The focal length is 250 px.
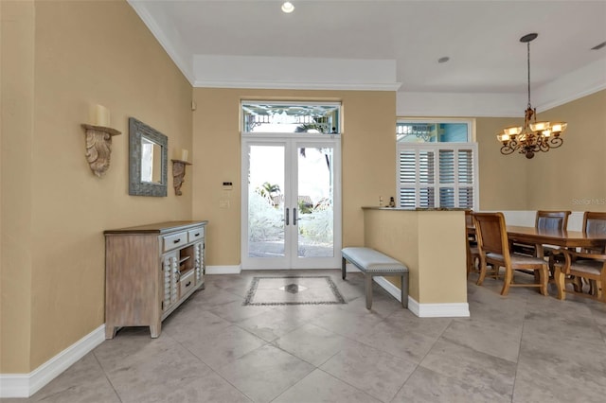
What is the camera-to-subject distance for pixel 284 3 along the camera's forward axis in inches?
120

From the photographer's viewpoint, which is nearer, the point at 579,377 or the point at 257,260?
the point at 579,377

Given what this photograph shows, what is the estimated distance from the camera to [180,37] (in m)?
3.66

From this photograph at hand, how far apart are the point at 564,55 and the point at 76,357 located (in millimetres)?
7184

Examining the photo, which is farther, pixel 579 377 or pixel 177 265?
pixel 177 265

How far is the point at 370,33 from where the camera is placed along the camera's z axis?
365cm

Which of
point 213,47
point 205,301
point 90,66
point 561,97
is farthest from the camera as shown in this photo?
point 561,97

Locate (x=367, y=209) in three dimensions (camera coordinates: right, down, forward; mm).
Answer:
(1062, 132, 4164)

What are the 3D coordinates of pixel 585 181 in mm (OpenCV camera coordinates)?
(5042, -363, 4535)

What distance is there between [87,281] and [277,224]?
2.75 metres

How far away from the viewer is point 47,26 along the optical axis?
5.40ft

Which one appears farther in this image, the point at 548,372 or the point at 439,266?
the point at 439,266

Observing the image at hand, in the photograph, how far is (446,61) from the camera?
4320mm

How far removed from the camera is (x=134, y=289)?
2133 millimetres

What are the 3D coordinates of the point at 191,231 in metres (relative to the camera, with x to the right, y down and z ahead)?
(-1.28, 0.34, 2.92)

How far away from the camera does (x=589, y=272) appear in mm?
2898

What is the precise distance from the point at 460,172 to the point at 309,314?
188 inches

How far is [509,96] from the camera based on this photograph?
18.0 feet

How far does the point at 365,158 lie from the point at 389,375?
336 cm

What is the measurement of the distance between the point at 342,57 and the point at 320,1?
4.18 ft

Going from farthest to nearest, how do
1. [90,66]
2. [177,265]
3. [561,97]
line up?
[561,97], [177,265], [90,66]

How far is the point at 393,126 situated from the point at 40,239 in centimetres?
455

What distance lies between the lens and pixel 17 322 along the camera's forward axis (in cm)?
152
